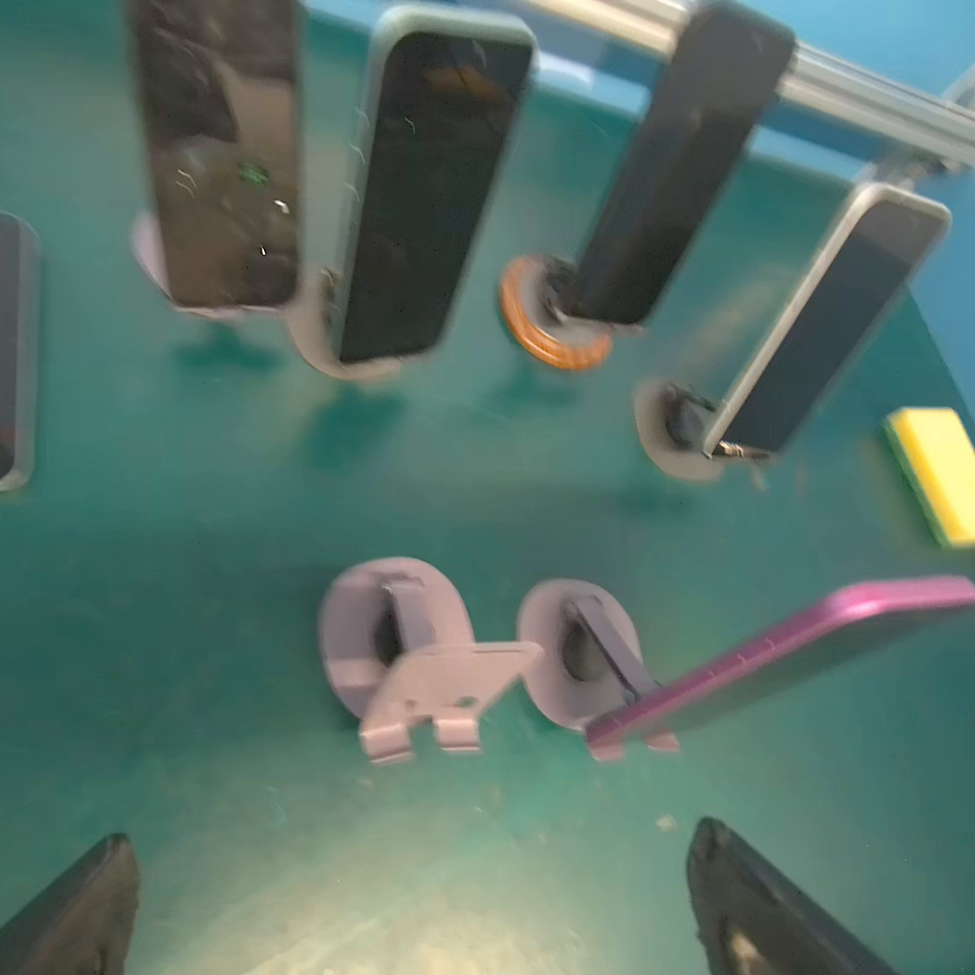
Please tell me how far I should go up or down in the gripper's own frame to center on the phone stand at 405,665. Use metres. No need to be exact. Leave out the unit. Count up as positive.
-0.05
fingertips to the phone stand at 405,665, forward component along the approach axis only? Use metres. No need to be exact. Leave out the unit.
0.11
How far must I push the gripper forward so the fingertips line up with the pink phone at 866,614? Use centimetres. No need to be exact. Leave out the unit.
7
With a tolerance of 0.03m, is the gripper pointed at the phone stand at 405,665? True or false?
false
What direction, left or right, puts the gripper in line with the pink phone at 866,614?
right
